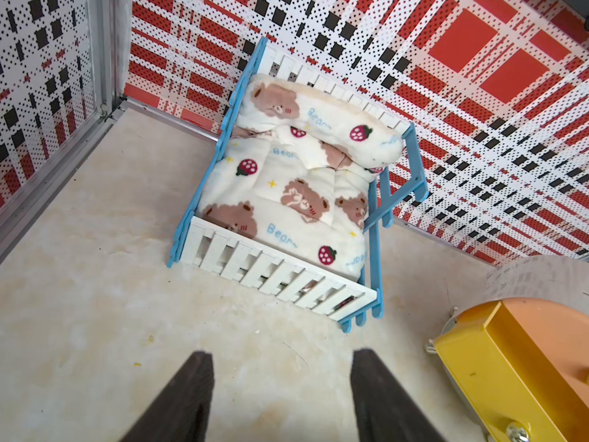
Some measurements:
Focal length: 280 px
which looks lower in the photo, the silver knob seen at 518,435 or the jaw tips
the silver knob seen at 518,435
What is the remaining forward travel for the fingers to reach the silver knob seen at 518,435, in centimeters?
11.6 centimeters
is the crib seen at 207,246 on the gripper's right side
no
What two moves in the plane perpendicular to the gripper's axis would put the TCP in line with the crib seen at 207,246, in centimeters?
left 10.0 centimeters / down 13.2 centimeters
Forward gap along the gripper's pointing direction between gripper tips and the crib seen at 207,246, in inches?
10.3 inches
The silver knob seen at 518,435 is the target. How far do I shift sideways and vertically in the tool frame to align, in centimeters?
right 27.7 centimeters / down 28.0 centimeters
